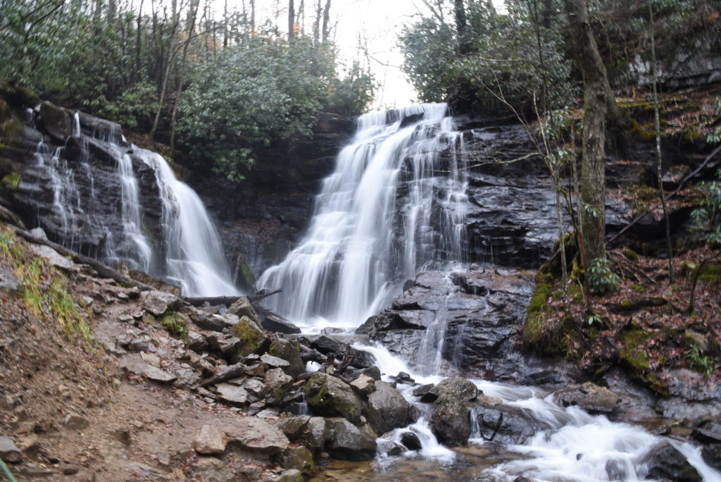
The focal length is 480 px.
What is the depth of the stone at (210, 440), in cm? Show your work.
Opposite edges: (192, 441), (227, 441)
True size ~ 32.9 cm
Size in the image = 227 - 192 = 35 px
Depth = focal length * true size / size in the image = 480 * 32.9 / 35 = 451.2 cm
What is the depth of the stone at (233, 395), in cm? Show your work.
Opposite edges: (215, 391), (248, 398)
True size ~ 40.4 cm
Size in the image = sqrt((248 - 215)**2 + (398 - 391)**2) = 34 px
Depth = focal length * true size / size in the image = 480 * 40.4 / 34 = 570.4 cm
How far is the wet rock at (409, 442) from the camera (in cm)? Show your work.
Opposite edges: (400, 441), (420, 441)
True size ~ 25.5 cm
Size in the image = 420 - 400 = 20 px
Depth = focal length * true size / size in the image = 480 * 25.5 / 20 = 612.0 cm
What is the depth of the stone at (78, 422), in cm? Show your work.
Opposite edges: (64, 418), (88, 424)
True size ~ 20.4 cm
Size in the image = sqrt((88 - 64)**2 + (424 - 418)**2) = 25 px
Depth = focal length * true size / size in the image = 480 * 20.4 / 25 = 391.7 cm
